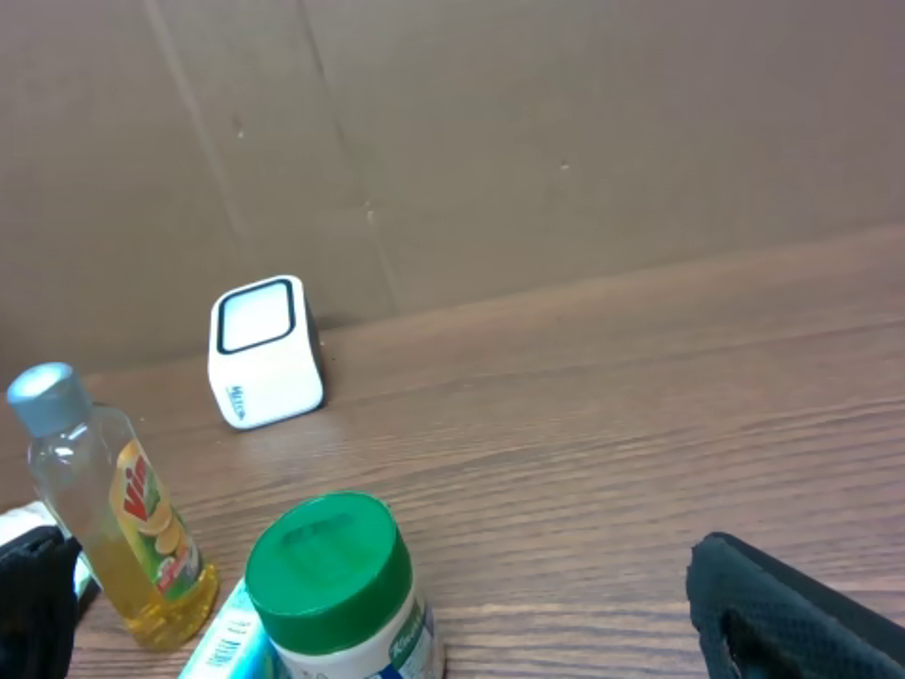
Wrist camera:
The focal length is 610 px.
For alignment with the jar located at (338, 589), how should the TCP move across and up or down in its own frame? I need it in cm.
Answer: 2.3 cm to the left and 11.1 cm down
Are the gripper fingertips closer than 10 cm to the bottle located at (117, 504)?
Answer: no
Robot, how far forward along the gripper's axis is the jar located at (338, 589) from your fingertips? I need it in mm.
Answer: 98 mm
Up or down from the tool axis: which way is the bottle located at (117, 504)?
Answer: down
